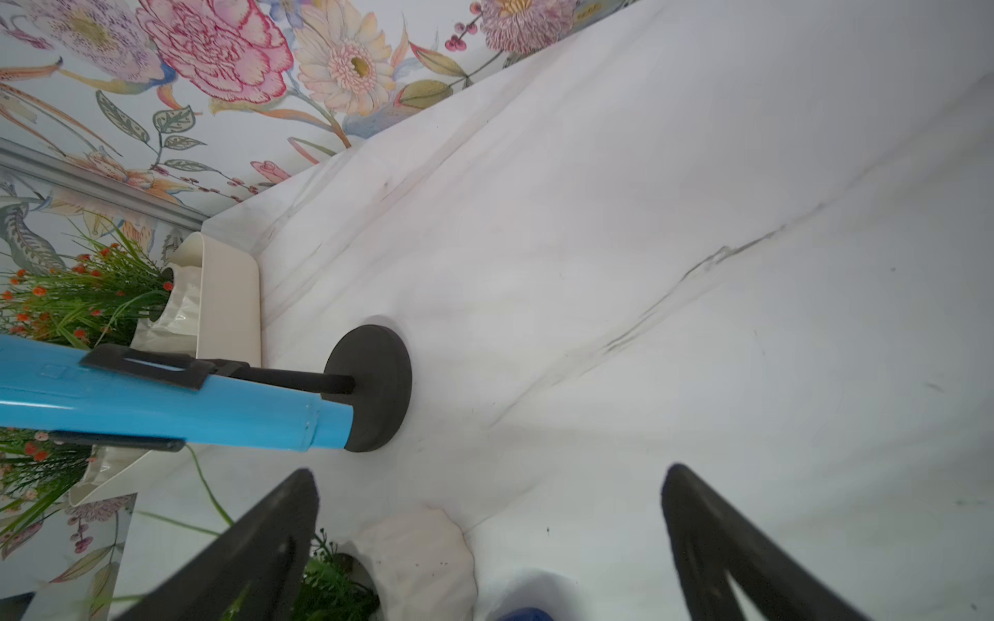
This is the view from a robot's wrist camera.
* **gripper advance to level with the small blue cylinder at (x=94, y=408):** 2.1 inches
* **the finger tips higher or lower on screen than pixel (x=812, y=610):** higher
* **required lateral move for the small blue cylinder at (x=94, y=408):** left
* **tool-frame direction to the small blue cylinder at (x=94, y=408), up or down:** down
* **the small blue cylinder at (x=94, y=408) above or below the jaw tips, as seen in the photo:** above
